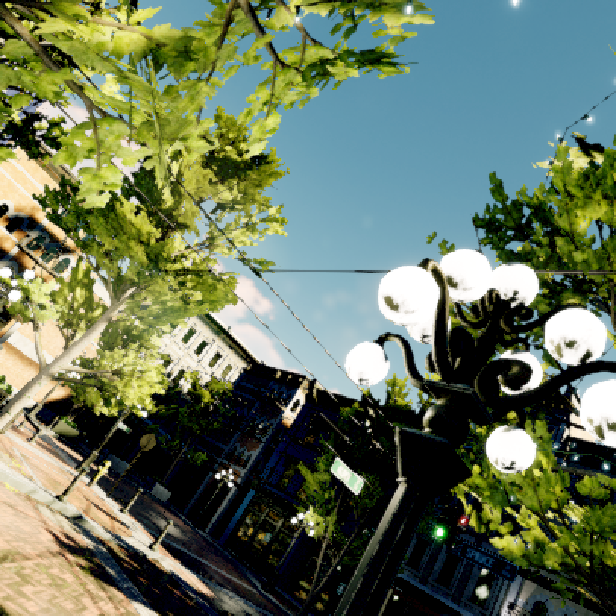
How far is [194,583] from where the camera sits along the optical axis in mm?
13372

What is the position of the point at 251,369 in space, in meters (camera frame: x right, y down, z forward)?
(-4.70, 5.02, 40.01)

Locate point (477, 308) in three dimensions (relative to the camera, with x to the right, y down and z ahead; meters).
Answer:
(0.89, 0.00, 2.57)

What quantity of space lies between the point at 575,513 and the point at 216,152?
35.0 ft

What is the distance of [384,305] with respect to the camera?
75.9 inches

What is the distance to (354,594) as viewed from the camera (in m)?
1.87

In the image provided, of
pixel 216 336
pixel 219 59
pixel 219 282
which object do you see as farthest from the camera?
pixel 216 336

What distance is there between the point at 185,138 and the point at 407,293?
1.33 metres

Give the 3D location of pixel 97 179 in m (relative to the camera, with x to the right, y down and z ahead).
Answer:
(-1.05, -0.64, 2.41)

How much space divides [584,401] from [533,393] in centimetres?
23

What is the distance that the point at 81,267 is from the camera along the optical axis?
12625mm

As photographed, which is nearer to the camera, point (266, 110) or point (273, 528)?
point (266, 110)

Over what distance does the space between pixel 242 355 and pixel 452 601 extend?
1083 inches

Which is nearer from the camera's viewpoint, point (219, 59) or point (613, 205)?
point (219, 59)

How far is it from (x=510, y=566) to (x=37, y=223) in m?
29.8

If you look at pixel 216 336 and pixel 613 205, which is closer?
pixel 613 205

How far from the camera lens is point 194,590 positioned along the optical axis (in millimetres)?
12384

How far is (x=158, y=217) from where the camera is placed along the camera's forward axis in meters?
12.2

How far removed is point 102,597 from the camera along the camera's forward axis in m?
7.55

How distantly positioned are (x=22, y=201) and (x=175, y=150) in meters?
31.5

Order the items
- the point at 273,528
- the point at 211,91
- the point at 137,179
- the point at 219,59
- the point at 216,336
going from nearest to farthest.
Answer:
1. the point at 219,59
2. the point at 211,91
3. the point at 137,179
4. the point at 273,528
5. the point at 216,336

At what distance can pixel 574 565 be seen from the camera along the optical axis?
4.27m

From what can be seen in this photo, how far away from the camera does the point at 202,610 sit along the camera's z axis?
35.8 feet
